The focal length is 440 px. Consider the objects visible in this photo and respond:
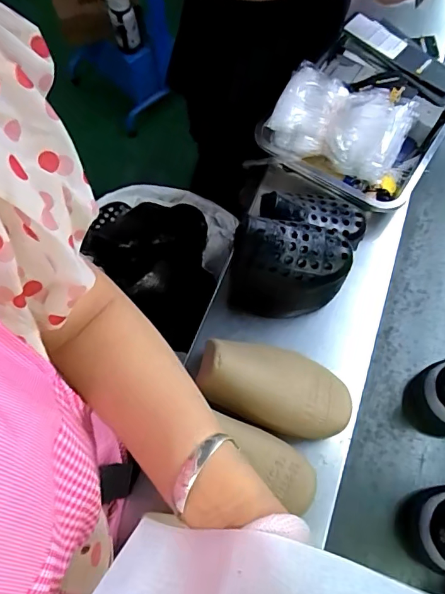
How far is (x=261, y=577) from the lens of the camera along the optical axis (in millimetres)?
217

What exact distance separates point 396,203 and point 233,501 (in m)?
0.51

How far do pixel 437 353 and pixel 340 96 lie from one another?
15.90 inches

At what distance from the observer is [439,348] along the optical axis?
0.61 metres

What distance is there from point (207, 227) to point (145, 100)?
30.69 inches

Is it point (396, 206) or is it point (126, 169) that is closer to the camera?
point (396, 206)

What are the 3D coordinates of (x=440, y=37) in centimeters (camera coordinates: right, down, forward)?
(45.3, -53.8, 89.2)

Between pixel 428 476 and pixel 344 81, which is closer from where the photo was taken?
pixel 428 476

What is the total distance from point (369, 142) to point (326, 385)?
1.193ft

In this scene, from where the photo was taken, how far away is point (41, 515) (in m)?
0.22

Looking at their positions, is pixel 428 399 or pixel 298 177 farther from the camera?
pixel 298 177

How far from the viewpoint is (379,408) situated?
0.58 meters

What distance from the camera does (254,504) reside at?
0.26m

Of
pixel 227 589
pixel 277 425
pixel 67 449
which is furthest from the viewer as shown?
pixel 277 425

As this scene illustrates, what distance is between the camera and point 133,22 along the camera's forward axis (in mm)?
1429

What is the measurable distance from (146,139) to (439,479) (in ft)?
4.67

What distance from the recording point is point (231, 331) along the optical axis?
618 millimetres

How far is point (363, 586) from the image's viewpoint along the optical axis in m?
0.21

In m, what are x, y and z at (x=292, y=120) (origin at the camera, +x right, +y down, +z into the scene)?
(0.105, -0.259, 0.646)

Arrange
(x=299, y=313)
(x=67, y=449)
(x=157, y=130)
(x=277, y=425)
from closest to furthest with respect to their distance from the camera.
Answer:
1. (x=67, y=449)
2. (x=277, y=425)
3. (x=299, y=313)
4. (x=157, y=130)

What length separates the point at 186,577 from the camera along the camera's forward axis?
0.24 meters

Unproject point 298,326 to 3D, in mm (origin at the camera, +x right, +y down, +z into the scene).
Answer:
(108, 42, 612)
